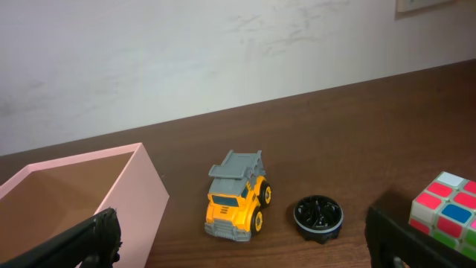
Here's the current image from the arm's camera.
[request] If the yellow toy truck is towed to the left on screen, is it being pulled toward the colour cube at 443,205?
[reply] No.
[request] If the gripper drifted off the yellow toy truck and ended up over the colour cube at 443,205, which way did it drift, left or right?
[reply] Right.
